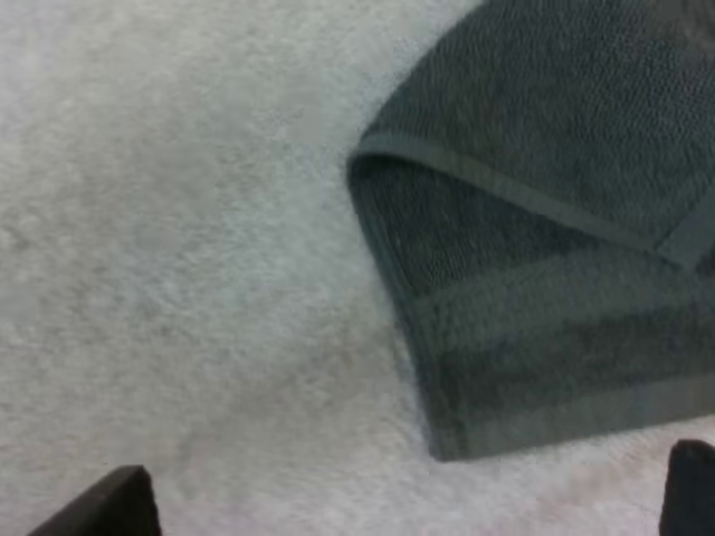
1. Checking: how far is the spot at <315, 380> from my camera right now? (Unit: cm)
~21.0 cm
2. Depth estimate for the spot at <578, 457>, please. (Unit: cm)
~21.8 cm
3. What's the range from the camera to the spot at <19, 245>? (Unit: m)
~0.198 m
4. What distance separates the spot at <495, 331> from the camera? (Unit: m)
~0.210 m
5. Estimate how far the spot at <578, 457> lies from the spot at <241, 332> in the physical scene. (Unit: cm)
~11.3 cm
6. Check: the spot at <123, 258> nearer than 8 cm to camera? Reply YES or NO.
NO
